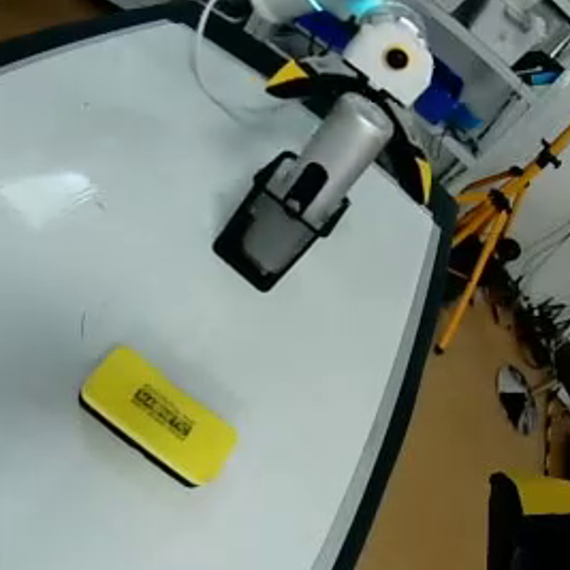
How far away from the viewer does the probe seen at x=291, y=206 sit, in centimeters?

Roughly 37.5 cm

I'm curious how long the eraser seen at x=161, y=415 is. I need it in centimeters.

Roughly 11.1 cm

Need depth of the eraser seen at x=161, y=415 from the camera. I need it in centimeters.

Roughly 29.3 cm

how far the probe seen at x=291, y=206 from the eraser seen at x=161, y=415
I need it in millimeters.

Roughly 200 mm

